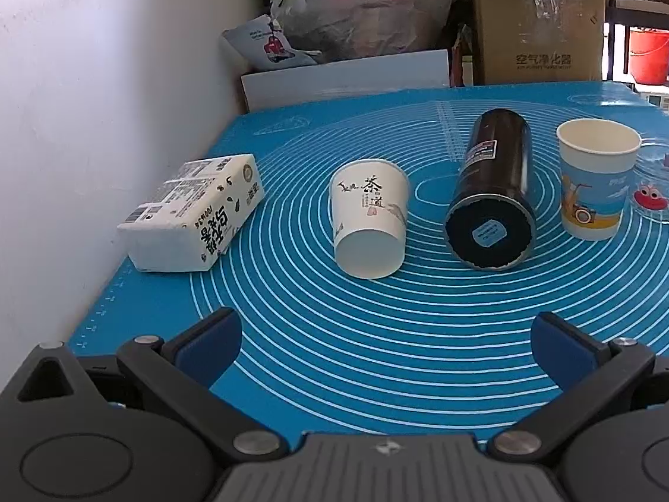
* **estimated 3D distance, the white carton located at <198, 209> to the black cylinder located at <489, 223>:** 9 inches
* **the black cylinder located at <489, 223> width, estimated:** 2 inches
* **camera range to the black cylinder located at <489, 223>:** 12 inches
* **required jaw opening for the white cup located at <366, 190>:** 2 inches
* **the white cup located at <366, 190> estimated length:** 4 inches
